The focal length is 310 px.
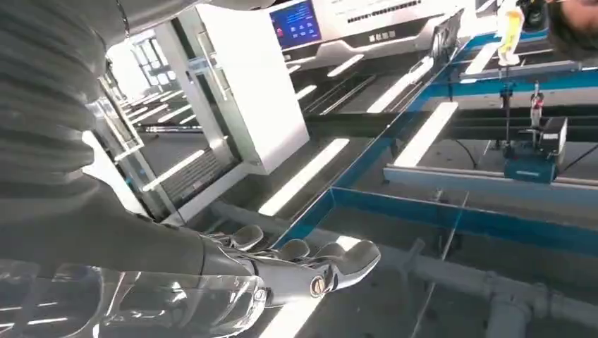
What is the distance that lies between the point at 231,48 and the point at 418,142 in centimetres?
225.7

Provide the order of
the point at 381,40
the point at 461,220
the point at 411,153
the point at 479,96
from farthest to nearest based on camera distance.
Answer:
the point at 381,40 > the point at 479,96 > the point at 411,153 > the point at 461,220

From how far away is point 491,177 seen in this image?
2189mm

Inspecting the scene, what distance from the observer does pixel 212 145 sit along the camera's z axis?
4118mm

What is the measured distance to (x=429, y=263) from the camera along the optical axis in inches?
82.21

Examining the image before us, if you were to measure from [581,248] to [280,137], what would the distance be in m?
3.113

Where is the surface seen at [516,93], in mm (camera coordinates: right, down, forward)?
(2802, -1016, 3891)

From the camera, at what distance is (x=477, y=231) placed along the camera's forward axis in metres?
2.103

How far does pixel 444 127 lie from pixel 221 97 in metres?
2.596

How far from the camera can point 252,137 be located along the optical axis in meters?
3.700

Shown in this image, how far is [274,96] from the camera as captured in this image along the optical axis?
3882 mm

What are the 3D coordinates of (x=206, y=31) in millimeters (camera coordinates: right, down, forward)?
(-959, -1455, 3128)

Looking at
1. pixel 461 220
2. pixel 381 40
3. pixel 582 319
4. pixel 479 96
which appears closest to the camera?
pixel 582 319

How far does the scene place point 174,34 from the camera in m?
3.630

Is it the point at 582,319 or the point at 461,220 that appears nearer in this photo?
the point at 582,319

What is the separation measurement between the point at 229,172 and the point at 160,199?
898 millimetres

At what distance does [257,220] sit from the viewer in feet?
10.395

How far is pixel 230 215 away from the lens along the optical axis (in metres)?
3.516

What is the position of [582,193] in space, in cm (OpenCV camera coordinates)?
(176.2, 13.5, 187.9)

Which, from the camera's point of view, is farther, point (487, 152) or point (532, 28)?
point (487, 152)

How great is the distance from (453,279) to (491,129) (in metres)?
1.967

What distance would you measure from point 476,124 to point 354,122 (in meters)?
1.487

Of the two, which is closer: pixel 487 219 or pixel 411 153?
pixel 487 219
